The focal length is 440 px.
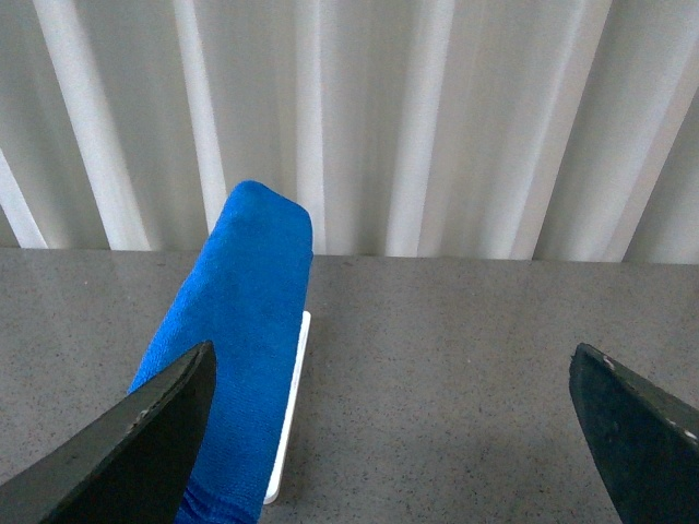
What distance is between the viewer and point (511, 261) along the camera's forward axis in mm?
712

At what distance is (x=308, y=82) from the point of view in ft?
1.818

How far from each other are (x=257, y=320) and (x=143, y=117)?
0.442 m

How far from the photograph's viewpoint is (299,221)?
1.342ft

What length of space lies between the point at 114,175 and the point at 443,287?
497 mm

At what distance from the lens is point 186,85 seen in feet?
1.834

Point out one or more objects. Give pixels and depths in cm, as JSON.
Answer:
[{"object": "towel", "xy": [241, 329], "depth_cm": 28.8}]

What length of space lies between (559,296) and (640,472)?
60.4cm

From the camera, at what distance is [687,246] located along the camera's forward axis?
73.0cm

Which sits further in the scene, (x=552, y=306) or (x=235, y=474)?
(x=552, y=306)

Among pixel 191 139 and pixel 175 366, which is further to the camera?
pixel 191 139

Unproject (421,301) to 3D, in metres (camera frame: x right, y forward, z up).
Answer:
(0.099, 0.603, -0.046)

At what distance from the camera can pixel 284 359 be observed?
0.955 feet

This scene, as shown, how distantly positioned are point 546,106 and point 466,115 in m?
0.105

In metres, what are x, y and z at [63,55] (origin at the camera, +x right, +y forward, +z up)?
(-0.346, 0.523, 0.259)

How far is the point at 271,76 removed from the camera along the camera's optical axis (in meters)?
0.582

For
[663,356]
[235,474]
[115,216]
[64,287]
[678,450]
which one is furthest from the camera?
[115,216]

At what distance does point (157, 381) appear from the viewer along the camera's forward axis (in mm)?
83
